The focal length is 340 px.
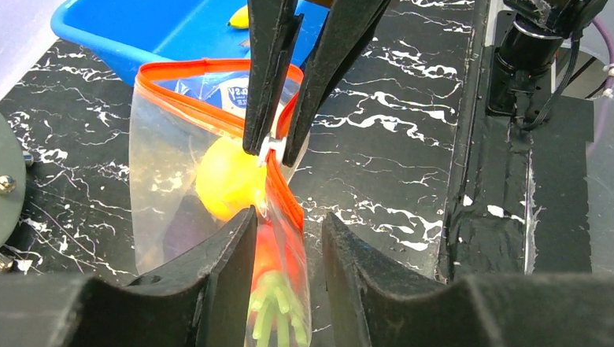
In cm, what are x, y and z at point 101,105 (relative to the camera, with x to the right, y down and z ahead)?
(-31.4, -10.5, 50.5)

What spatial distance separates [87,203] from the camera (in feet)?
1.368

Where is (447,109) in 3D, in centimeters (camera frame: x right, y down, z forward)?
(17.7, -8.0, 43.7)

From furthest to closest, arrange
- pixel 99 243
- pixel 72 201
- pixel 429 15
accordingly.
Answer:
pixel 429 15 > pixel 72 201 > pixel 99 243

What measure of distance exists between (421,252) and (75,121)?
20.15 inches

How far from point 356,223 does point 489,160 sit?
0.565 ft

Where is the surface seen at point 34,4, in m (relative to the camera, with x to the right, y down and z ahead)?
(-0.482, -0.299, 0.577)

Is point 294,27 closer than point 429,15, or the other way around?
point 294,27

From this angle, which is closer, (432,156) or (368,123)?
(432,156)

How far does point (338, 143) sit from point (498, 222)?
194mm

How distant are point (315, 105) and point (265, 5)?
0.038 meters

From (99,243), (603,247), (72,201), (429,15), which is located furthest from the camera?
(429,15)

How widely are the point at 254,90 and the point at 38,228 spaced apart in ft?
1.418

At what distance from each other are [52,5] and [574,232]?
2.835 ft

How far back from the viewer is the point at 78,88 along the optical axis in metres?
0.531

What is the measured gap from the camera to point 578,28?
0.371 meters

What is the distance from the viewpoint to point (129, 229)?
1.287ft

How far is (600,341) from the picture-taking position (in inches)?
1.19

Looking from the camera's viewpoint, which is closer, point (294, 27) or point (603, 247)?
point (294, 27)

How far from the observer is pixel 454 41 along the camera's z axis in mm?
499

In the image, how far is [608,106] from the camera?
41.5 centimetres

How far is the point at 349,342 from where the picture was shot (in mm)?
81

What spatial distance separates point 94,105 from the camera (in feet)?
1.667
